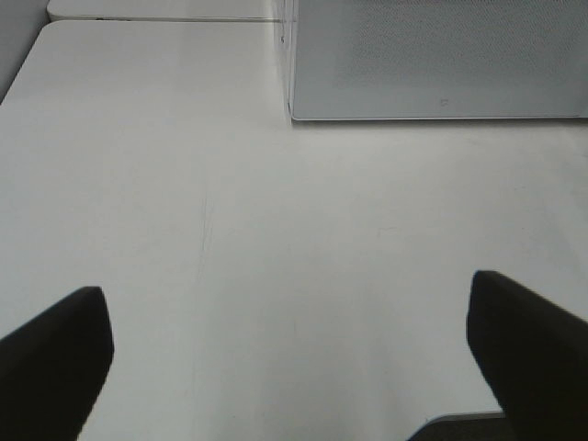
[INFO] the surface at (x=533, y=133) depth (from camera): 54.3 centimeters
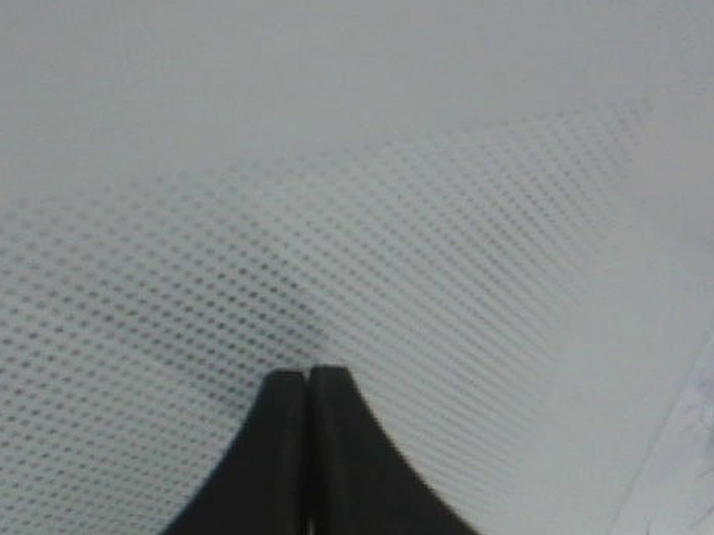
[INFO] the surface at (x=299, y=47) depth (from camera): 10.1 centimeters
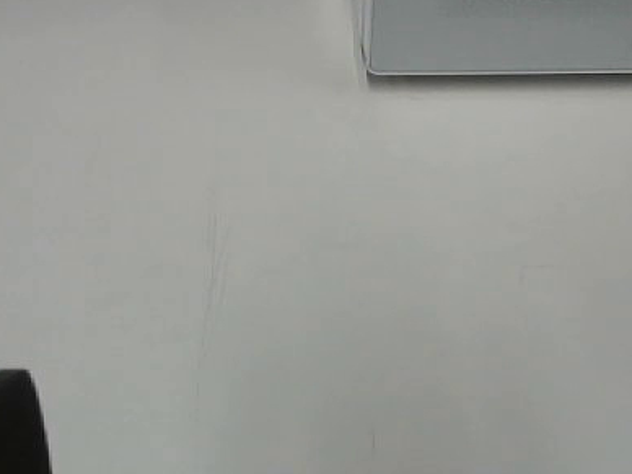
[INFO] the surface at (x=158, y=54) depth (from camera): 56.0 centimeters
